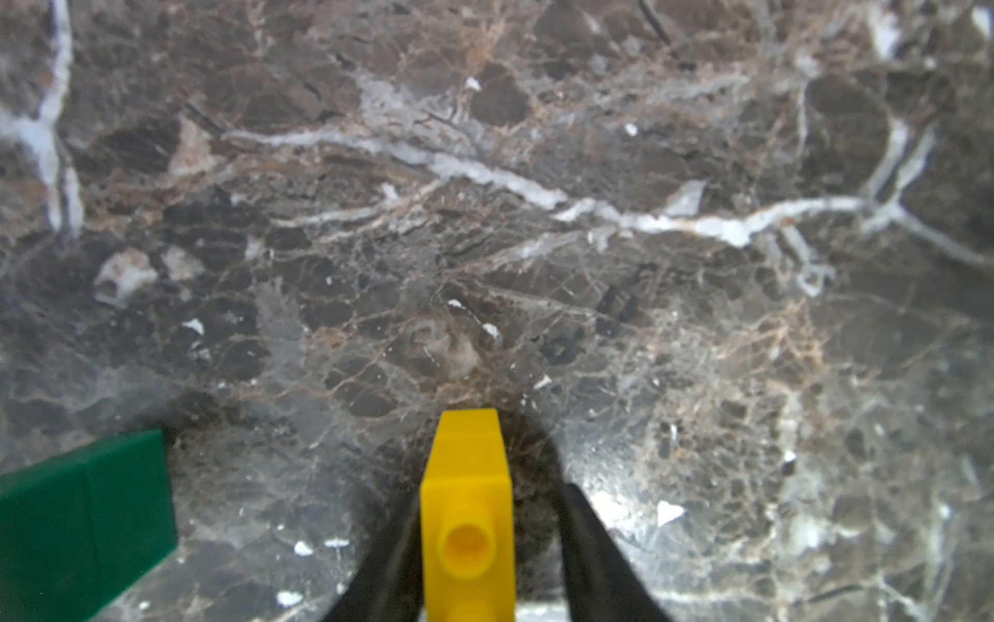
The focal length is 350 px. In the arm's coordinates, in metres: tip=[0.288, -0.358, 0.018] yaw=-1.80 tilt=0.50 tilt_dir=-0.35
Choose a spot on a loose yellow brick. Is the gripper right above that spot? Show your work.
Loose yellow brick: at (467, 511)
Going straight down, the gripper lands at: (488, 498)
Offset right in the image ~ -0.006 m
Offset up in the image ~ 0.018 m (measured in the arm's xy plane; from this camera angle, the point appears below the landing spot)
Image right, in the arm's axes = (cos(yaw), sin(yaw)) = (cos(-1.80), sin(-1.80)) = (-0.227, -0.974)
Image up, in the arm's axes = (-sin(yaw), cos(yaw)) = (0.974, -0.227)
Move = offset right * image right + offset up * image up = -0.006 * (-0.227, -0.974) + 0.018 * (0.974, -0.227) = (0.019, 0.002) m
Goal = tip + move = (0.288, -0.358) + (0.019, 0.002) = (0.307, -0.356) m
Distance to move = sqrt(0.019**2 + 0.002**2) = 0.019 m
Lined up (within 0.02 m)? 0.019 < 0.02, so yes
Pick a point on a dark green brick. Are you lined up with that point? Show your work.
Dark green brick: at (81, 511)
Going straight down, the gripper lands at: (488, 498)
Offset right in the image ~ -0.090 m
Offset up in the image ~ 0.008 m (measured in the arm's xy plane; from this camera angle, the point appears below the landing spot)
Image right, in the arm's axes = (cos(yaw), sin(yaw)) = (cos(-1.80), sin(-1.80)) = (-0.227, -0.974)
Image up, in the arm's axes = (-sin(yaw), cos(yaw)) = (0.974, -0.227)
Move = offset right * image right + offset up * image up = -0.090 * (-0.227, -0.974) + 0.008 * (0.974, -0.227) = (0.028, 0.086) m
Goal = tip + move = (0.288, -0.358) + (0.028, 0.086) = (0.316, -0.272) m
Distance to move = sqrt(0.028**2 + 0.086**2) = 0.090 m
Lined up (within 0.02 m)? 0.090 >= 0.02, so no
